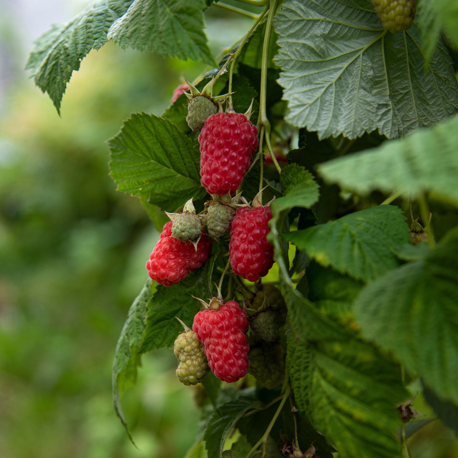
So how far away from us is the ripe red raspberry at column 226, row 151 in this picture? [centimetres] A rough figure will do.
About 24 centimetres
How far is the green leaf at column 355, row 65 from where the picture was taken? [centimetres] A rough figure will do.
About 27 centimetres
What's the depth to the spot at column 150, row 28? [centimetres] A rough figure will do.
About 25 centimetres
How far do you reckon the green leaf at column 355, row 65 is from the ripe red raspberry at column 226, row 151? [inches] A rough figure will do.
About 2 inches
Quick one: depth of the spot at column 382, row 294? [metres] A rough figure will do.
About 0.21 metres
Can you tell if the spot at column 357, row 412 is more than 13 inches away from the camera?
Nope
